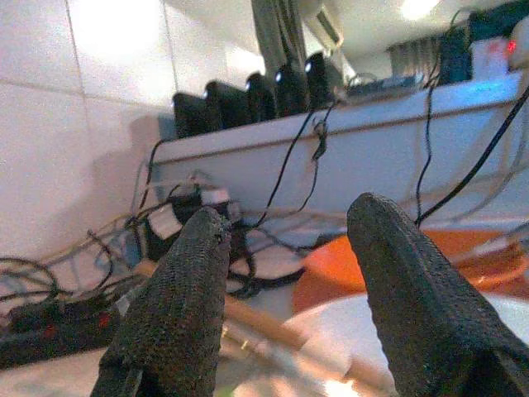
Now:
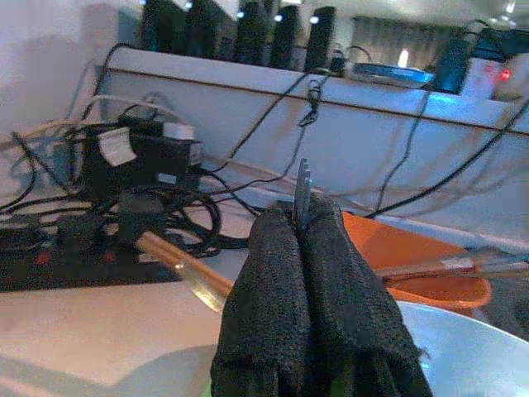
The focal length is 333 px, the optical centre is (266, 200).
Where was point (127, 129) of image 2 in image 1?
[170, 205]
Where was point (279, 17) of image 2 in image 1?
[279, 76]
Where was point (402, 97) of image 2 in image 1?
[406, 103]
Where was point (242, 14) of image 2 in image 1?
[249, 85]
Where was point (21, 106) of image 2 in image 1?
[95, 210]
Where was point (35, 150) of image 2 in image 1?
[109, 242]
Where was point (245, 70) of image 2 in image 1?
[259, 129]
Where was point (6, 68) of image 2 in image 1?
[80, 185]
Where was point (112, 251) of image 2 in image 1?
hidden
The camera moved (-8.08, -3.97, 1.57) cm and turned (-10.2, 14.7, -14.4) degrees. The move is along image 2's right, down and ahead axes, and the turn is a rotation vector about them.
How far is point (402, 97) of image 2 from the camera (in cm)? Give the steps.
Match in image 1: (406, 103)
Lens distortion: small
With the camera's turn undone = (406, 103) rotated by (10.2, -14.7, 14.4) degrees = (345, 73)
Shift in x = 345 - 402 = -57 px
Pixels from centre = 345 - 266 = 79 px
Depth = (focal length * move right - pixels from centre * move ahead) / shift = (333 * (-8.08) - 79 * 1.57) / (-57) = (-2690.64 - 124.03) / (-57) = -2814.67 / (-57) = 49.4 cm
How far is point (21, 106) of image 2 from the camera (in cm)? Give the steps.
Match in image 1: (95, 210)
Lens distortion: small
With the camera's turn undone = (95, 210) rotated by (10.2, -14.7, 14.4) degrees = (-26, 82)
Shift in x = -26 - 21 = -47 px
Pixels from centre = -26 - 266 = -292 px
Depth = (focal length * move right - pixels from centre * move ahead) / shift = (333 * (-8.08) - (-292) * 1.57) / (-47) = (-2690.64 - (-458.44)) / (-47) = -2232.2 / (-47) = 47.5 cm
